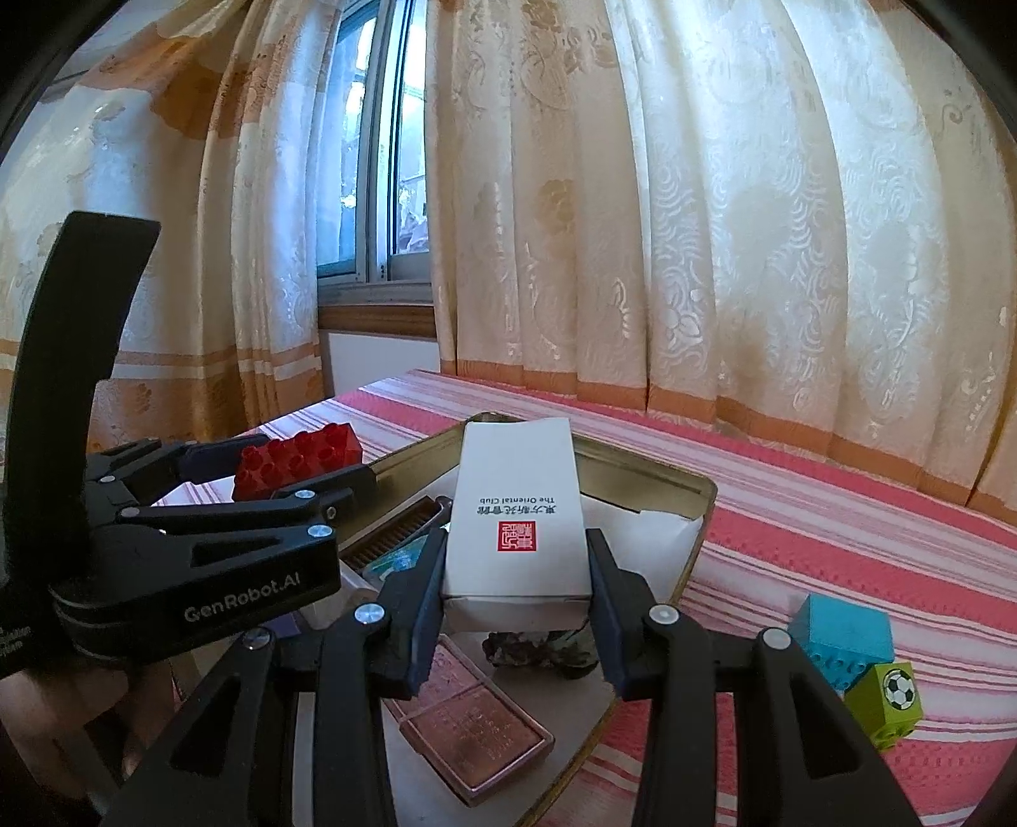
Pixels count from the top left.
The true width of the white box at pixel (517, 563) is 40 millimeters.
